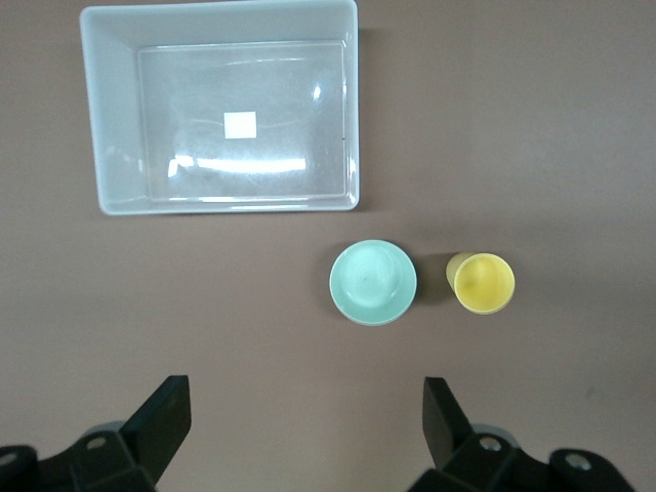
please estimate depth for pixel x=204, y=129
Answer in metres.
I'd estimate 0.569 m.
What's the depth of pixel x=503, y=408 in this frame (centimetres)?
Roughly 60.6 cm.
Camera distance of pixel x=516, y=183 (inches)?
Roughly 22.2 in.
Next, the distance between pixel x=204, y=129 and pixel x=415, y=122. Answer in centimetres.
They're about 30.1 cm apart.
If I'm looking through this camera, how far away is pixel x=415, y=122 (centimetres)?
Pixel x=415, y=122 sits about 55.8 cm away.
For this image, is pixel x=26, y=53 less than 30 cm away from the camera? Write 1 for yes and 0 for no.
0
